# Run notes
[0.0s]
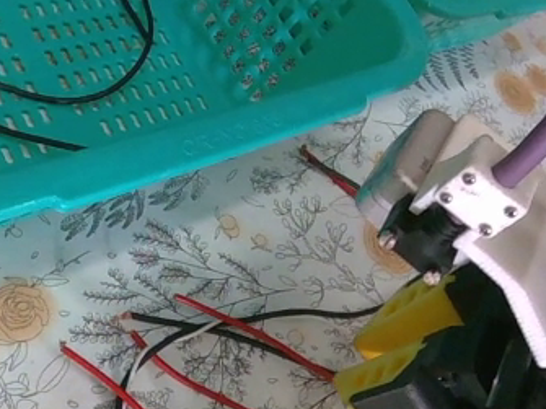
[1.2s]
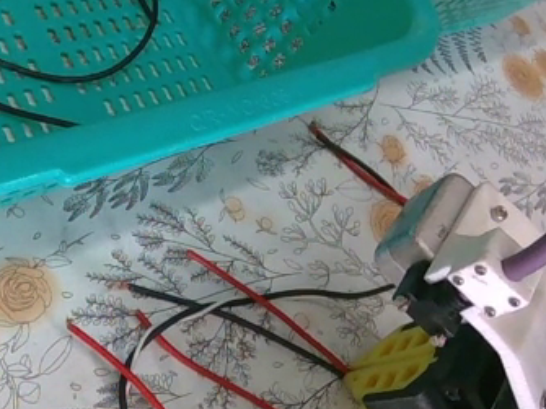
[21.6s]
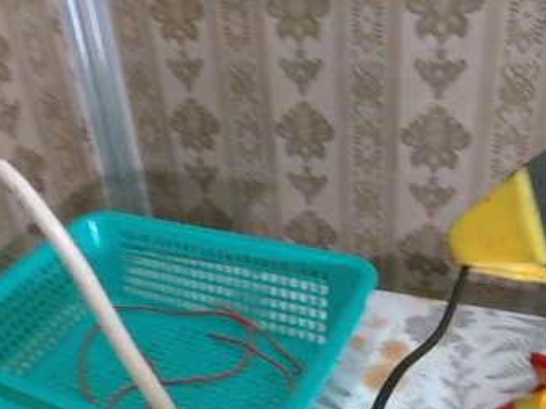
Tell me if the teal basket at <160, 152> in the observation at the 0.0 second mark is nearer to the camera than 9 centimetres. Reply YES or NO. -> NO
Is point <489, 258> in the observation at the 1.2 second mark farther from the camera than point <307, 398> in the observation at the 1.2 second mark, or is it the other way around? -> point <307, 398> in the observation at the 1.2 second mark
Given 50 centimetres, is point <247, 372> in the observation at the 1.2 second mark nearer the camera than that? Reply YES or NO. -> YES
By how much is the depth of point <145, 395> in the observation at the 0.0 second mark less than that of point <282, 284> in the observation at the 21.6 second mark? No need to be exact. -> 37 centimetres
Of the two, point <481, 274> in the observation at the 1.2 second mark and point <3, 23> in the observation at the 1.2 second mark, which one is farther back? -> point <3, 23> in the observation at the 1.2 second mark
